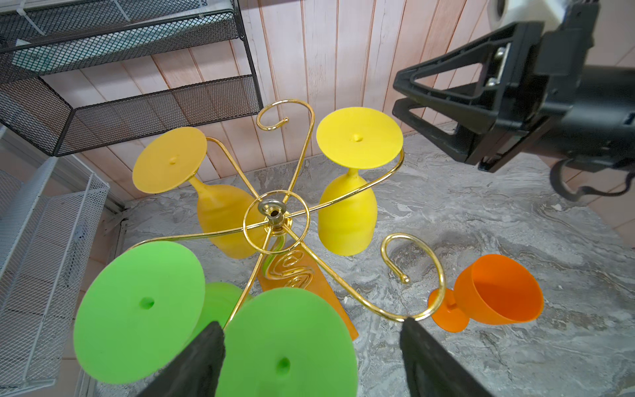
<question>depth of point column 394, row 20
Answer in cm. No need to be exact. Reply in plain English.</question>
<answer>The estimated depth of point column 394, row 20 from the camera is 45 centimetres.</answer>
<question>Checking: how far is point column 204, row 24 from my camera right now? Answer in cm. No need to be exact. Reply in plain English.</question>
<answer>The camera sees point column 204, row 24 at a depth of 27 centimetres.</answer>
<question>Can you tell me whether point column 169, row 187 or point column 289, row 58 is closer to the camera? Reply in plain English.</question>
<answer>Of the two, point column 169, row 187 and point column 289, row 58, the one nearest the camera is point column 169, row 187.</answer>
